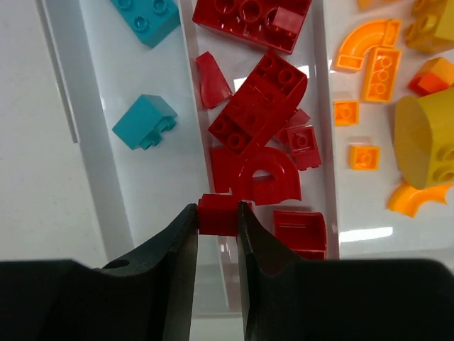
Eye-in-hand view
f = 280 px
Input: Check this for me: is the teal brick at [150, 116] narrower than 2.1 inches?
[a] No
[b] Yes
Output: b
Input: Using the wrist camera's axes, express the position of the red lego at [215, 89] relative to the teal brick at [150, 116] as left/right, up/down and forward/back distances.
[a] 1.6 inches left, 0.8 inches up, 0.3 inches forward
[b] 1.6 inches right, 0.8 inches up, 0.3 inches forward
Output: b
